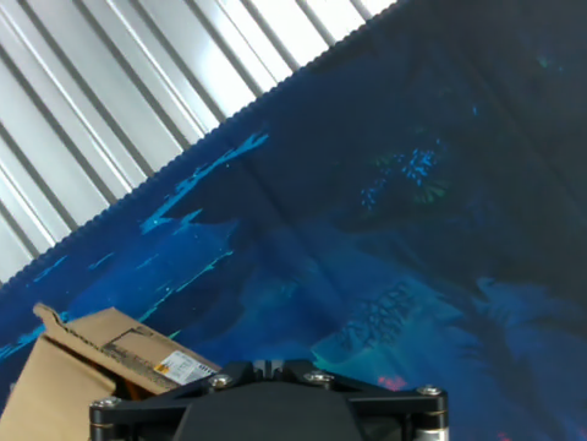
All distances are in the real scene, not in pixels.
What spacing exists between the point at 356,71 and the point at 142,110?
0.196 m

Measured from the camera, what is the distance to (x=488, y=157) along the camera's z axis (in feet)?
1.665

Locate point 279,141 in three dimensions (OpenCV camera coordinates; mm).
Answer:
(-13, -71, 495)

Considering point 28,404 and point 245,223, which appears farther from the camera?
point 245,223

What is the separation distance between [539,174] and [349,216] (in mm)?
177

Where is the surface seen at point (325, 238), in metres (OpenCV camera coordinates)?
(0.029, 0.016, 0.490)

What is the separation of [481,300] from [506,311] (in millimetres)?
24

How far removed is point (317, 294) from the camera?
1.590 ft

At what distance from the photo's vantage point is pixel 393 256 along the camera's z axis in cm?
49.3

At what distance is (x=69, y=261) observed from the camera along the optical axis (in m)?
0.472

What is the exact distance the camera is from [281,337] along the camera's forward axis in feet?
1.571

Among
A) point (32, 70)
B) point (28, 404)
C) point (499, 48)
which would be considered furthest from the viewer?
point (499, 48)

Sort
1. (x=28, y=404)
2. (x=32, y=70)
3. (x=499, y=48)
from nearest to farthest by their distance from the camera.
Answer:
(x=28, y=404) → (x=32, y=70) → (x=499, y=48)

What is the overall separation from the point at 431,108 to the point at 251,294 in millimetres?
233

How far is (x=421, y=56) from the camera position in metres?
0.512

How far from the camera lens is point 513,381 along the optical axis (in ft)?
1.608

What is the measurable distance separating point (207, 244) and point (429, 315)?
205mm

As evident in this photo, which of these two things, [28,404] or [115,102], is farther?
[115,102]

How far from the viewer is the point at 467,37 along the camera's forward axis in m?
0.517

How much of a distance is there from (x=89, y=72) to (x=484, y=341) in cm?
42.1

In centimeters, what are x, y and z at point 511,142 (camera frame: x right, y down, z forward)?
(19.7, -7.0, 51.0)

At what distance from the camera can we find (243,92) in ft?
1.628
